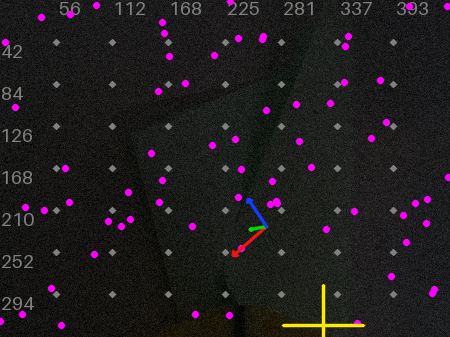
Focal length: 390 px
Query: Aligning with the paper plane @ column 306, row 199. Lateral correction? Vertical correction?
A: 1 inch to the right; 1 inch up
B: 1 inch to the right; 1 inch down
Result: A
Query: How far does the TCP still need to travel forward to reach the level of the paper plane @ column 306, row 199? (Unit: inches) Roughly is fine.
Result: 1 inch
